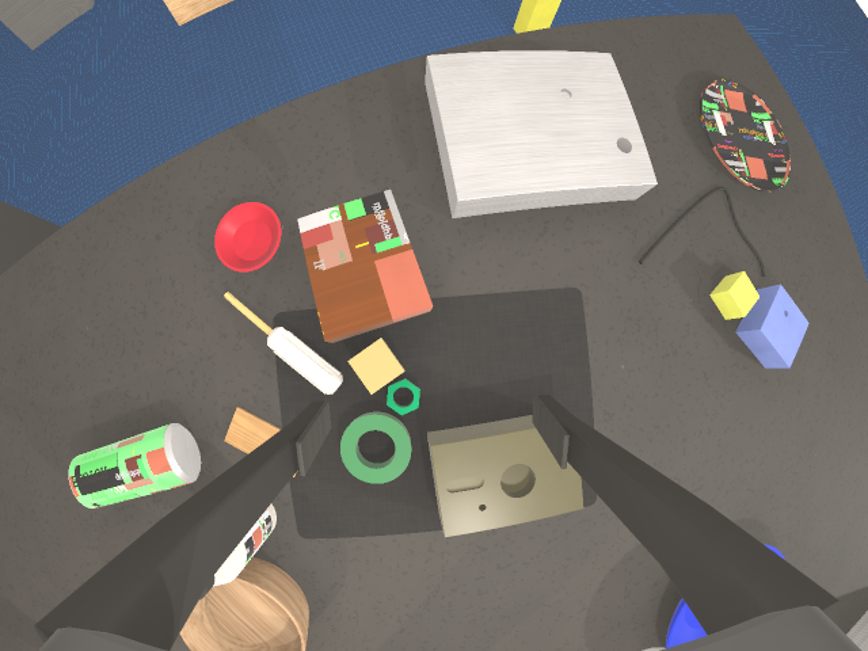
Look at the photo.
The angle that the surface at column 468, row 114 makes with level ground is 0 degrees.
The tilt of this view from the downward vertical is 6 degrees.
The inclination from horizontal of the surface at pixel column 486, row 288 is 1 degree.
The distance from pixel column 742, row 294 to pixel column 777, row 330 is 5.8 cm.
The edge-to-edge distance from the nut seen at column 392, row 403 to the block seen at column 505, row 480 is 2.3 cm.
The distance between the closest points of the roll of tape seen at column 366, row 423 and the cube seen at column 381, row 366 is 1.7 cm.
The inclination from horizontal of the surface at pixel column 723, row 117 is 0 degrees.
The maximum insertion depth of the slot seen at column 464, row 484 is 0.3 cm.
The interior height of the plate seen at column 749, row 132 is 1.2 cm.
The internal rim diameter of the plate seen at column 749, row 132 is 14.9 cm.
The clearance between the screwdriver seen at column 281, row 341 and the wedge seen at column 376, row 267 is 1.4 cm.
